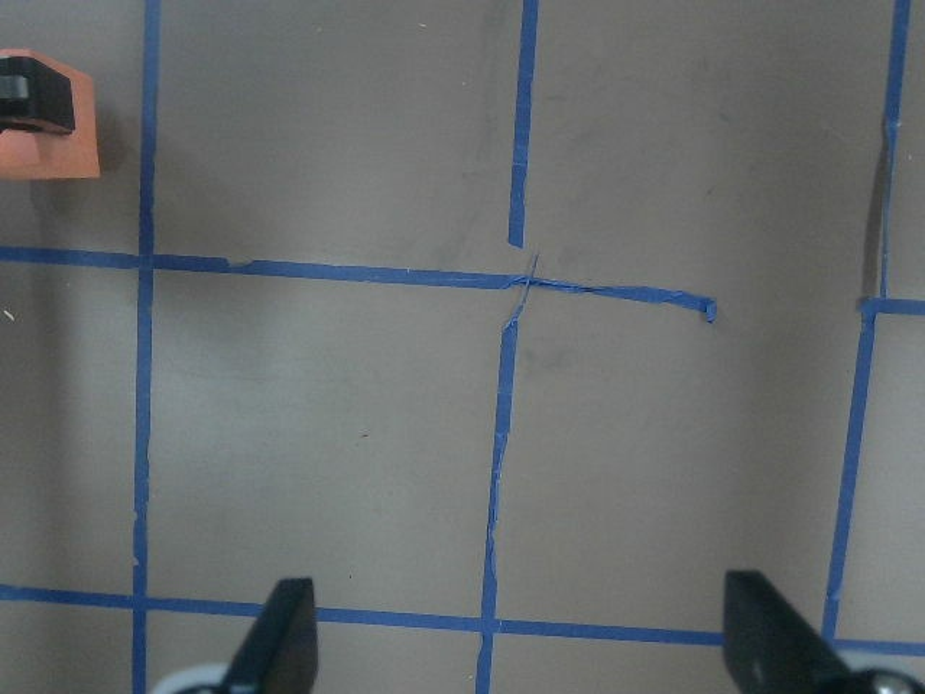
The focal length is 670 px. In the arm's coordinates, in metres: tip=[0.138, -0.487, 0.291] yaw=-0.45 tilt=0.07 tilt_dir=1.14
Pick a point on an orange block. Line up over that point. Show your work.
Orange block: at (31, 155)
Where the gripper would land: (488, 420)
Error right in the picture ≈ -0.248 m
Error up in the picture ≈ 0.164 m
Picture right, in the arm's axes = (cos(yaw), sin(yaw)) = (cos(-0.45), sin(-0.45)) = (0.900, -0.435)
Picture up, in the arm's axes = (-sin(yaw), cos(yaw)) = (0.435, 0.900)
Move = error right × picture right + error up × picture up = -0.248 × (0.900, -0.435) + 0.164 × (0.435, 0.900) = (-0.152, 0.255) m
New position = tip + move = (0.138, -0.487) + (-0.152, 0.255) = (-0.014, -0.232) m
Length of the move = √((-0.152)² + 0.255²) = 0.297 m
Lined up before moving (within 0.02 m)? 0.297 ≥ 0.02, so no
